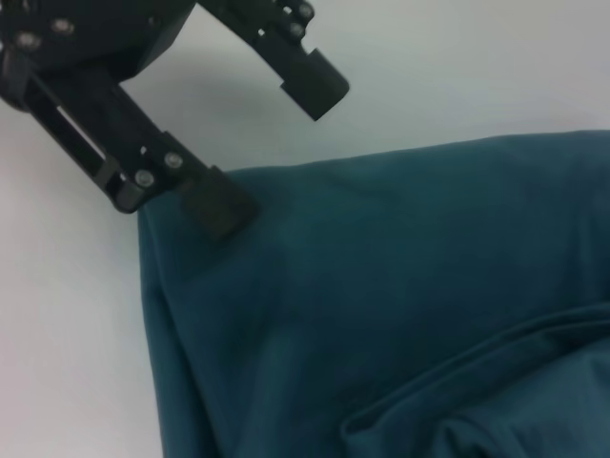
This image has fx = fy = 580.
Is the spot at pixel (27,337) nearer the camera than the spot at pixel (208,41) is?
Yes.
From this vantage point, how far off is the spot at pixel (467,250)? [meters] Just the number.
0.243
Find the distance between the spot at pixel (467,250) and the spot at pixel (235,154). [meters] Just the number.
0.114
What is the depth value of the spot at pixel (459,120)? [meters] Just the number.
0.309
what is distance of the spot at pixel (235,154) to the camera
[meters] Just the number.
0.272
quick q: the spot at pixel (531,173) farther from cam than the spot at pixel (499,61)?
No.
